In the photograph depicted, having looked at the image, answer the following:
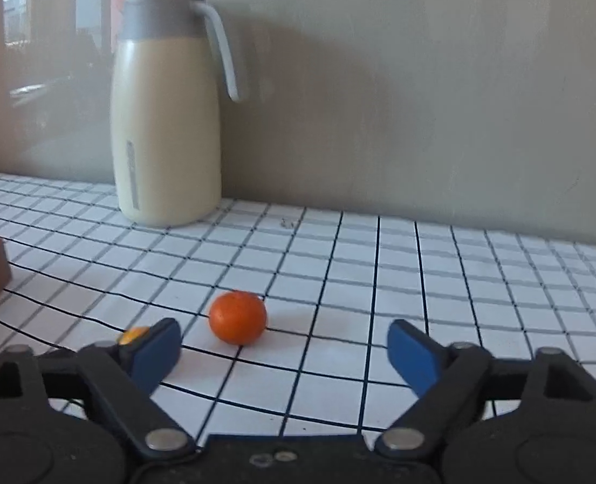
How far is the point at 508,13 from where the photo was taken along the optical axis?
383 millimetres

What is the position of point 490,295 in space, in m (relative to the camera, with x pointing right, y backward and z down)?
(0.194, -0.370, 0.054)

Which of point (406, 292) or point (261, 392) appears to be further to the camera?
point (406, 292)

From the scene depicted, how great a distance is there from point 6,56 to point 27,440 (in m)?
0.785

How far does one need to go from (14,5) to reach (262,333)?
709mm

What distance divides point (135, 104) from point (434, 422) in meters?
0.427

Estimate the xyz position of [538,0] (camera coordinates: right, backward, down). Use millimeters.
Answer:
(300, -364, -294)

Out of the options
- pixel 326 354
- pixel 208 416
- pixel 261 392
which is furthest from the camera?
pixel 326 354

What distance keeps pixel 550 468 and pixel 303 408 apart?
0.222 m

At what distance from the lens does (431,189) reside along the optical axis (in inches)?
19.85

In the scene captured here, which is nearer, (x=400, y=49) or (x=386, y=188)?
(x=400, y=49)

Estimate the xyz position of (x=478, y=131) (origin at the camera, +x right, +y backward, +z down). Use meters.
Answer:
(0.228, -0.458, -0.137)

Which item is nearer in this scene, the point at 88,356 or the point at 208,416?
the point at 88,356

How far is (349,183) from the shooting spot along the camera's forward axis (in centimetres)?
52.5

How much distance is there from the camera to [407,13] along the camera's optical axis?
1.358ft

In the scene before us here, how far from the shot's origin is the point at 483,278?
39.6 centimetres

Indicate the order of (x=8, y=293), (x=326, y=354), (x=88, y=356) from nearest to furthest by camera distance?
(x=88, y=356) → (x=326, y=354) → (x=8, y=293)

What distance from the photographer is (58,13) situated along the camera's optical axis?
1.599 feet

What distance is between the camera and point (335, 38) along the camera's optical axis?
44.6cm

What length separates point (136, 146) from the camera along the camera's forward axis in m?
0.411

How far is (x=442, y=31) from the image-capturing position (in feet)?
1.358

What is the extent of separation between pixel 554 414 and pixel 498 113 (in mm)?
475

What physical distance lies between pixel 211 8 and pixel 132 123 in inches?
5.97
